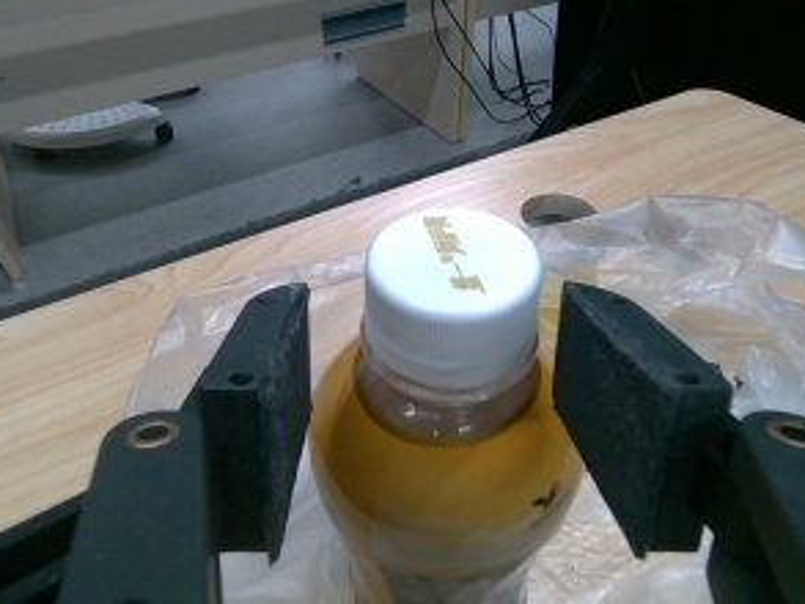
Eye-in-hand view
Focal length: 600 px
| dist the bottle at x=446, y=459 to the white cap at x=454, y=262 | 1.2 in. |
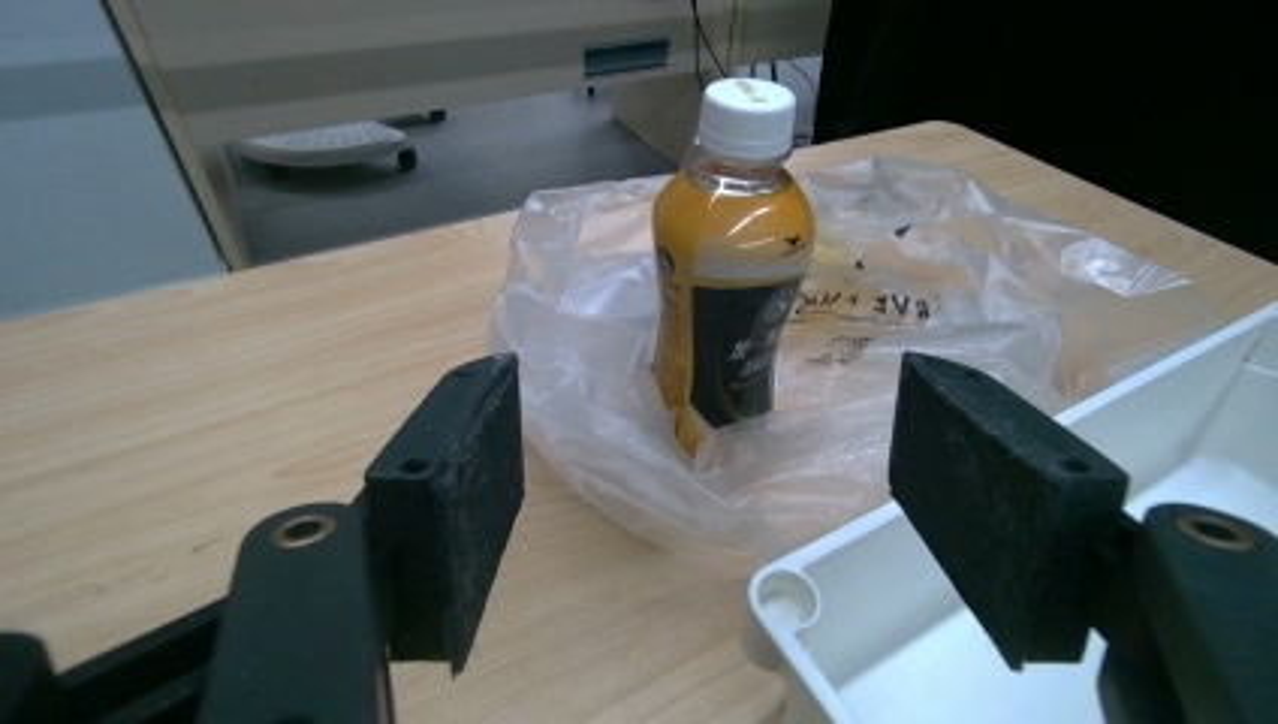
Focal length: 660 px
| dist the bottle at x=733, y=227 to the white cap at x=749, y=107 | 1.4 in. |
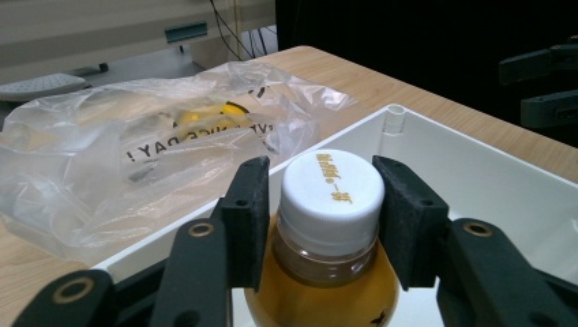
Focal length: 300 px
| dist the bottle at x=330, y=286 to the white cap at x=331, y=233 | 0.7 in. |
